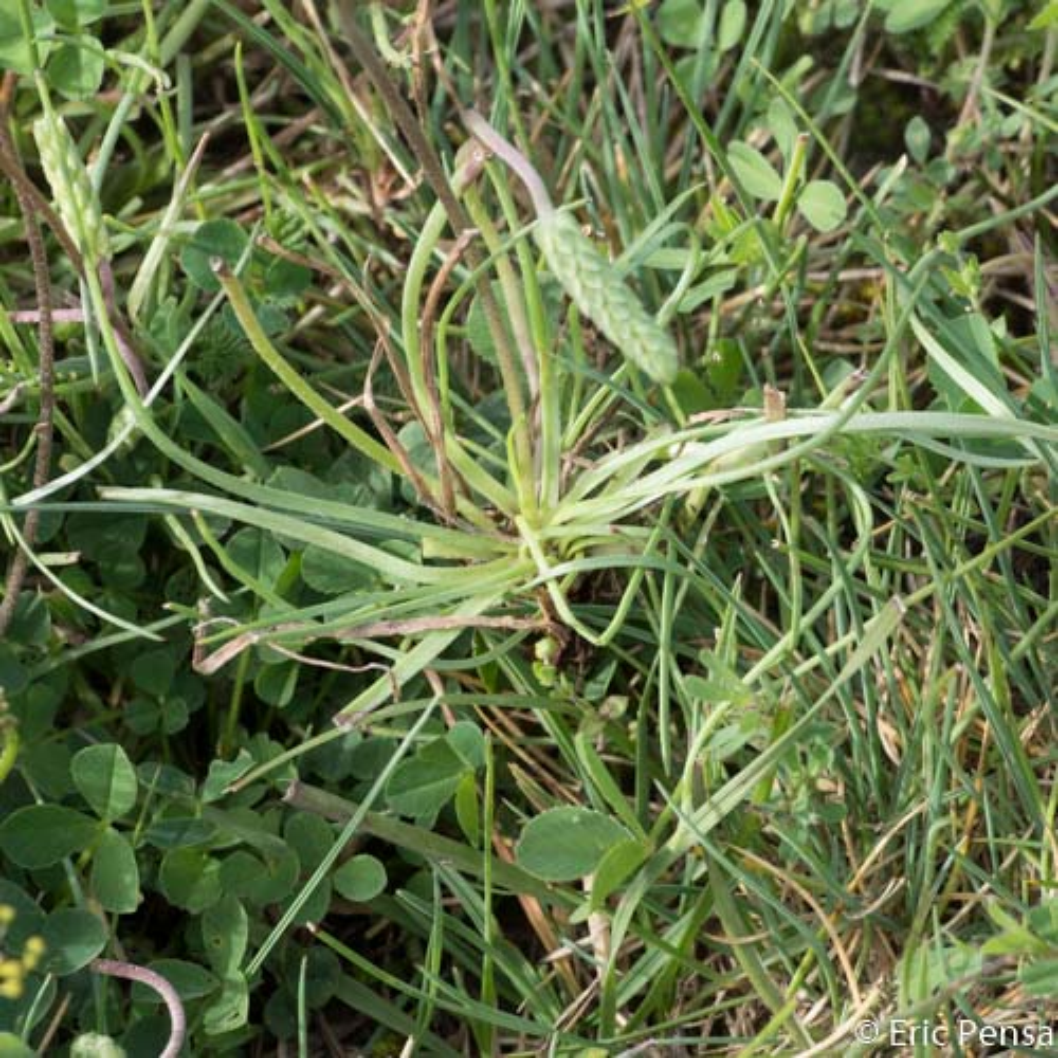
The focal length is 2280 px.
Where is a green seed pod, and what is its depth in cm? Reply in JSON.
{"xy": [606, 297], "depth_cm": 28.6}
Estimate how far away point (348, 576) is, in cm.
37.5
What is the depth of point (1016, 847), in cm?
36.5
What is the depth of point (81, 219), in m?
0.346
